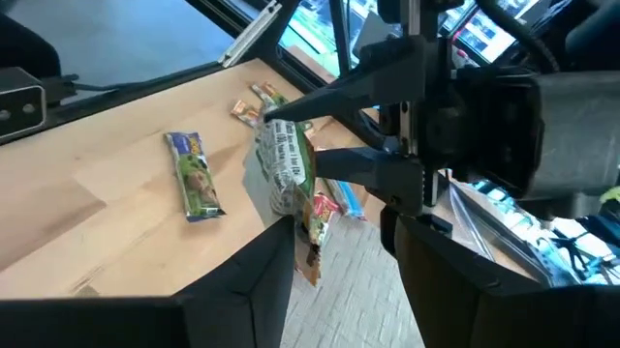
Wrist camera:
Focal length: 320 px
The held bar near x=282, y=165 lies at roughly thirteen centimetres from the camera.
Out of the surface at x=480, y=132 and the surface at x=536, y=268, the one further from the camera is the surface at x=536, y=268.
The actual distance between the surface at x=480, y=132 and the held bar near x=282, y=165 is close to ten centimetres.
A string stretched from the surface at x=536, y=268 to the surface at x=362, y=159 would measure sixty-six centimetres.
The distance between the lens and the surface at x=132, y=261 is twenty-six centimetres.
